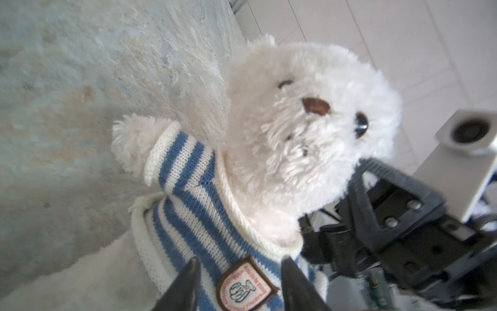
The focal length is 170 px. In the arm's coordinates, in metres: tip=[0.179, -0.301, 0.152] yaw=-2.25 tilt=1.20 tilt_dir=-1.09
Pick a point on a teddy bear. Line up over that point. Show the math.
Teddy bear: at (314, 112)
Where the gripper would land: (136, 275)
Gap right in the image ≈ 0.003 m
Gap up in the image ≈ 0.069 m
Image right, in the arm's axes = (cos(yaw), sin(yaw)) = (cos(-2.25), sin(-2.25)) = (-0.628, -0.778)
Image up, in the arm's axes = (-sin(yaw), cos(yaw)) = (0.778, -0.628)
Move = gap right × image right + gap up × image up = 0.003 × (-0.628, -0.778) + 0.069 × (0.778, -0.628) = (0.052, -0.046) m
New position = tip + move = (0.179, -0.301) + (0.052, -0.046) = (0.231, -0.347) m
Length of the move = √(0.052² + (-0.046)²) = 0.069 m
Lined up to begin with (within 0.02 m)? 0.069 ≥ 0.02, so no
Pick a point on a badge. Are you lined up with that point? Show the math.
Badge: at (246, 289)
Where the gripper would land: (136, 275)
Gap right in the image ≈ 0.028 m
Gap up in the image ≈ -0.011 m
Image right, in the arm's axes = (cos(yaw), sin(yaw)) = (cos(-2.25), sin(-2.25)) = (-0.628, -0.778)
Image up, in the arm's axes = (-sin(yaw), cos(yaw)) = (0.778, -0.628)
Move = gap right × image right + gap up × image up = 0.028 × (-0.628, -0.778) + (-0.011) × (0.778, -0.628) = (-0.026, -0.015) m
New position = tip + move = (0.179, -0.301) + (-0.026, -0.015) = (0.153, -0.316) m
Length of the move = √((-0.026)² + (-0.015)²) = 0.030 m
Lined up (within 0.02 m)? 0.030 ≥ 0.02, so no
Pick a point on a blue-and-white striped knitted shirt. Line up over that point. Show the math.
Blue-and-white striped knitted shirt: at (192, 226)
Where the gripper would land: (136, 275)
Gap right in the image ≈ -0.009 m (as if seen from straight overhead; perspective puts the point's pixel right of the landing spot)
Gap up in the image ≈ 0.025 m
Image right, in the arm's axes = (cos(yaw), sin(yaw)) = (cos(-2.25), sin(-2.25)) = (-0.628, -0.778)
Image up, in the arm's axes = (-sin(yaw), cos(yaw)) = (0.778, -0.628)
Move = gap right × image right + gap up × image up = -0.009 × (-0.628, -0.778) + 0.025 × (0.778, -0.628) = (0.025, -0.009) m
New position = tip + move = (0.179, -0.301) + (0.025, -0.009) = (0.204, -0.310) m
Length of the move = √(0.025² + (-0.009)²) = 0.027 m
Lined up to begin with (within 0.02 m)? 0.027 ≥ 0.02, so no
